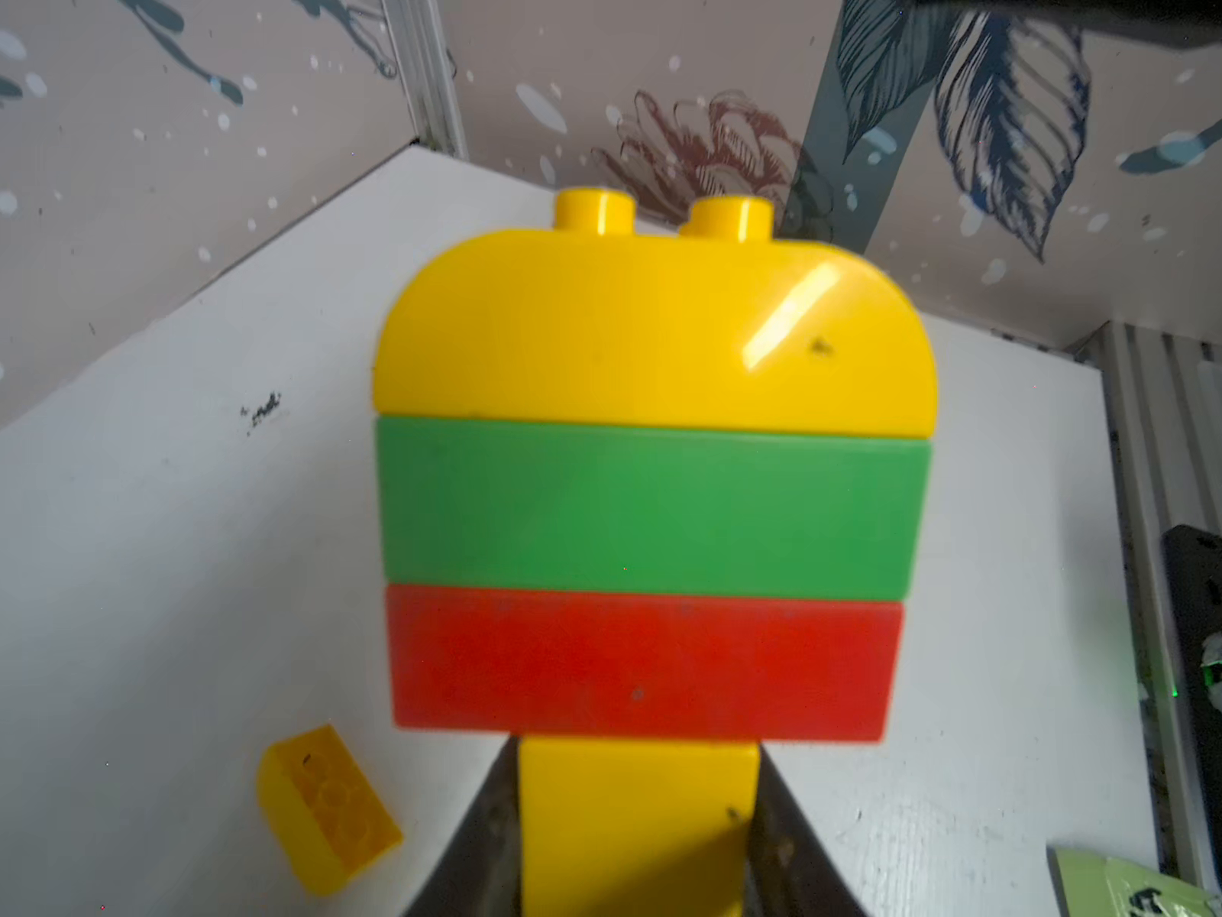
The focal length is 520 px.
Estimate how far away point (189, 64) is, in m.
0.401
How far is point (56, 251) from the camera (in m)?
0.367
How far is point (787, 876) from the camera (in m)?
0.062
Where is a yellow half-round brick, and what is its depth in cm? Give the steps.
Location: (696, 332)
Edges: (395, 306), (923, 329)
Size in the image = √((923 - 395)² + (329 - 306)²) = 529 px
Real size ≈ 6.2 cm
Depth = focal length · real size / size in the image = 520 · 6.2 / 529 = 6.1 cm
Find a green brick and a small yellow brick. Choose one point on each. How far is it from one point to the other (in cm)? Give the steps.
Green brick: at (574, 507), depth ≈ 6.4 cm
Small yellow brick: at (335, 829), depth ≈ 20.9 cm
Difference across the image ≈ 17.8 cm
Depth difference = 20.9 - 6.4 = 14.5 cm
Distance = √(difference across the image² + depth difference²) = √(17.8² + 14.5²) = 23.0 cm
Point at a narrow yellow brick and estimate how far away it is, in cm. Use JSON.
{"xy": [635, 813], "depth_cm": 7.2}
